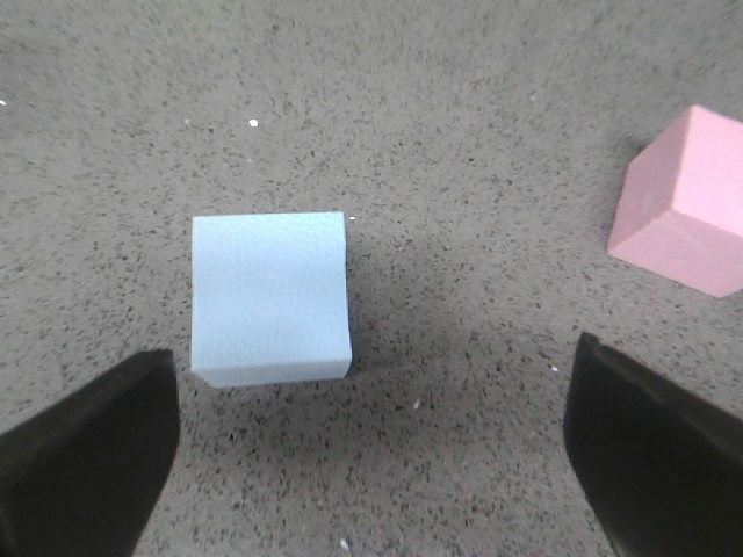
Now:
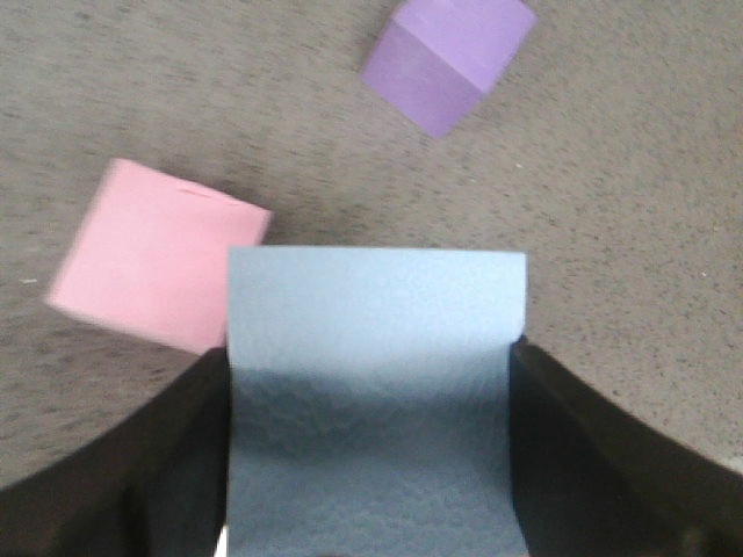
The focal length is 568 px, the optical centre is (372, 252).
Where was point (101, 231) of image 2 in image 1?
[698, 161]
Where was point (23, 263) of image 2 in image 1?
[560, 211]
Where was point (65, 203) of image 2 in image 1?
[583, 167]
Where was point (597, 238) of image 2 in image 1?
out of view
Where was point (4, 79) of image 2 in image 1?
[527, 74]
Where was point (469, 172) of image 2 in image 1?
out of view
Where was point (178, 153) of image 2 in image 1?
[661, 131]
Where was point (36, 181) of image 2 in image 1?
[560, 149]
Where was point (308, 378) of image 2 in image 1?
out of view
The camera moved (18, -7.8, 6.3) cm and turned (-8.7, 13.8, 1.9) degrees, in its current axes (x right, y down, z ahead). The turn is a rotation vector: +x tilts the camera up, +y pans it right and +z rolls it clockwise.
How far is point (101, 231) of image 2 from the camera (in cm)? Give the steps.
In image 1: (698, 161)
Lens distortion: small
With the camera's turn undone = (698, 161) rotated by (8.7, -13.8, -1.9) degrees = (539, 75)
Shift in x = 539 − 101 = 438 px
Pixels from centre = 539 − 372 = 167 px
Depth = (focal length × move right − pixels from centre × move ahead) ÷ shift = (568 × 18 − 167 × 6.3) ÷ 438 = (10224 − 1052.1) ÷ 438 = 9171.9 ÷ 438 = 20.9 cm
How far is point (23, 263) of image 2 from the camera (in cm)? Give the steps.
In image 1: (560, 211)
Lens distortion: small
With the camera's turn undone = (560, 211) rotated by (8.7, -13.8, -1.9) degrees = (416, 123)
Shift in x = 416 − 23 = 393 px
Pixels from centre = 416 − 372 = 44 px
Depth = (focal length × move right − pixels from centre × move ahead) ÷ shift = (568 × 18 − 44 × 6.3) ÷ 393 = (10224 − 277.2) ÷ 393 = 9946.8 ÷ 393 = 25.3 cm
